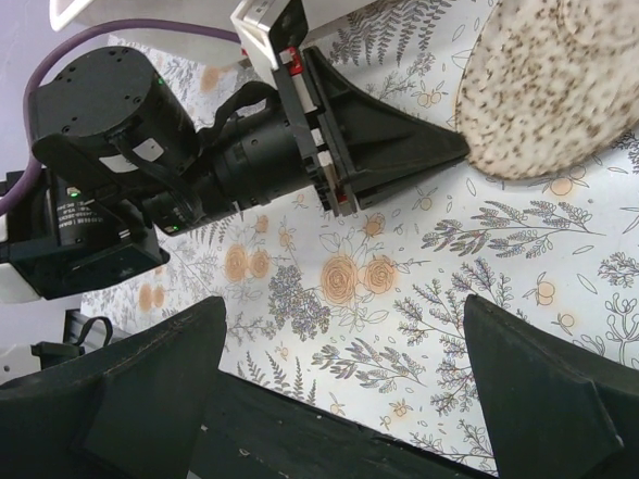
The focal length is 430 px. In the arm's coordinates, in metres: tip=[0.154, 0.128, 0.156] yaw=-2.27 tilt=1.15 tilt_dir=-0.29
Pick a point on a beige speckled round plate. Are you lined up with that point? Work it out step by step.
Beige speckled round plate: at (571, 62)
Where the gripper would land if lowered straight down: (508, 304)
Gap right in the picture ≈ 0.045 m
Gap up in the picture ≈ 0.136 m
Picture right, in the arm's axes = (cos(yaw), sin(yaw)) = (cos(-2.27), sin(-2.27)) = (-0.644, -0.765)
Picture up, in the arm's axes = (-sin(yaw), cos(yaw)) = (0.765, -0.644)
Move = gap right × picture right + gap up × picture up = 0.045 × (-0.644, -0.765) + 0.136 × (0.765, -0.644) = (0.075, -0.122) m
Target = tip + move = (0.154, 0.128) + (0.075, -0.122) = (0.229, 0.006) m
Distance to move = √(0.075² + (-0.122)²) = 0.143 m
Lined up (within 0.02 m)? 0.143 ≥ 0.02, so no
